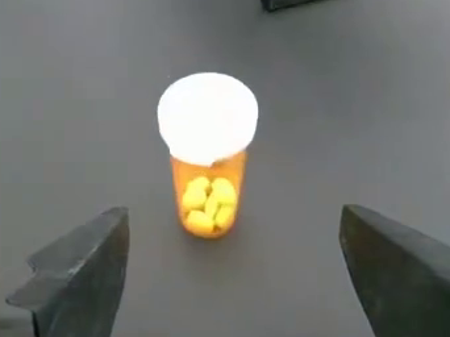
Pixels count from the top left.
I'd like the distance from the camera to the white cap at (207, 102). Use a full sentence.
In this image, the depth of the white cap at (207, 102) is roughly 12.1 centimetres.

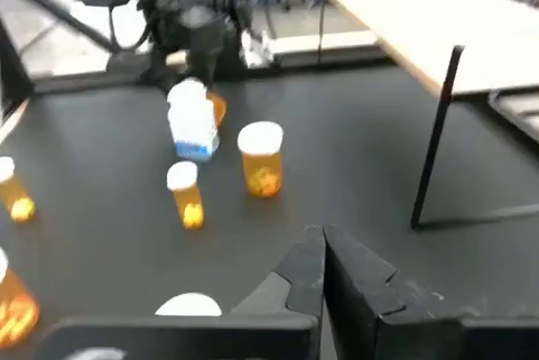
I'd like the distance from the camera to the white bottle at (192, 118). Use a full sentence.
In this image, the depth of the white bottle at (192, 118) is roughly 42.9 centimetres.

